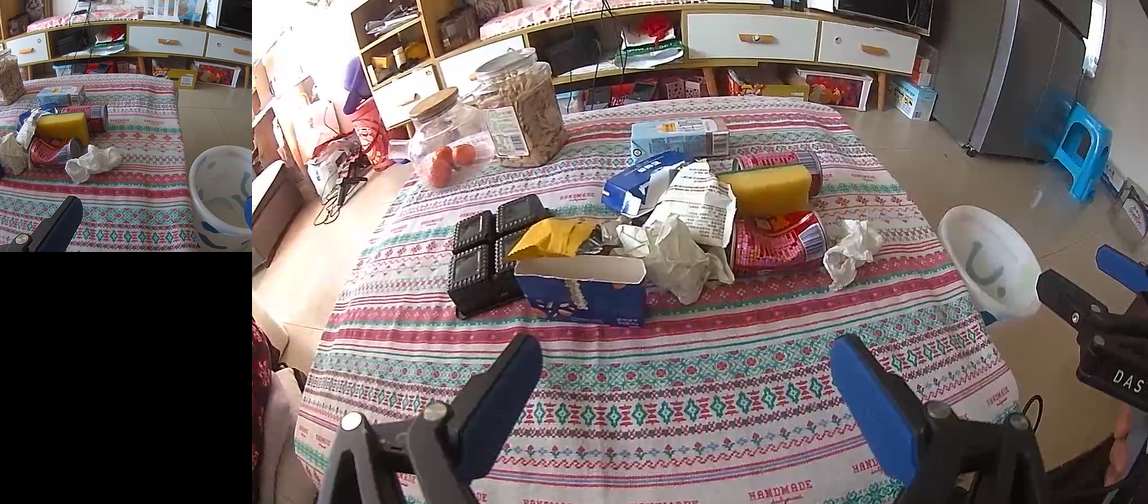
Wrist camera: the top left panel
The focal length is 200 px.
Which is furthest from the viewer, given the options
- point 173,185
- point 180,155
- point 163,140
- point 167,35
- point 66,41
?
point 66,41

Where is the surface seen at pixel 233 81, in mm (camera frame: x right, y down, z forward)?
(754, -337, 1221)

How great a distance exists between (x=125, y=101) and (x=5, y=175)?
31.5 cm

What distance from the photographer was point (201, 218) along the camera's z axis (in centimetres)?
24.5

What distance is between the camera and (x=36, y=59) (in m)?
1.243

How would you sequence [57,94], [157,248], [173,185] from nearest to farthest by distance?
[157,248] → [173,185] → [57,94]

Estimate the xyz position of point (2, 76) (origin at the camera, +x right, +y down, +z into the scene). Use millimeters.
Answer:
(-360, -144, 465)

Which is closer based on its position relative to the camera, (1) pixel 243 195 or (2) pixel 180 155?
(2) pixel 180 155

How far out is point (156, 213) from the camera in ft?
0.805

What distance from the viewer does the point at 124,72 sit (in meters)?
1.353

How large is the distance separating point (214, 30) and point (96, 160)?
113.9 cm

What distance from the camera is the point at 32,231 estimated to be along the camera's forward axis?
0.729ft

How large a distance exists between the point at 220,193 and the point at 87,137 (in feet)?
1.087

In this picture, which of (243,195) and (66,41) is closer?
(243,195)

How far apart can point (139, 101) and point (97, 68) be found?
33.37 inches

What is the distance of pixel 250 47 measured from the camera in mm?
1021

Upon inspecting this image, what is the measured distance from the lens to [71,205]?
9.9cm

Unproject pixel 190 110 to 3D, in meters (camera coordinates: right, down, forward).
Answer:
(0.346, -0.085, 1.007)

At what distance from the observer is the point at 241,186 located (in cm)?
36.8

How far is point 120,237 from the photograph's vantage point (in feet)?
0.704

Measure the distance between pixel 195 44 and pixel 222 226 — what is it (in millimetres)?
1128

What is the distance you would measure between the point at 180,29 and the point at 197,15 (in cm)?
25.7

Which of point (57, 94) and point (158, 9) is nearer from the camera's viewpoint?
point (57, 94)
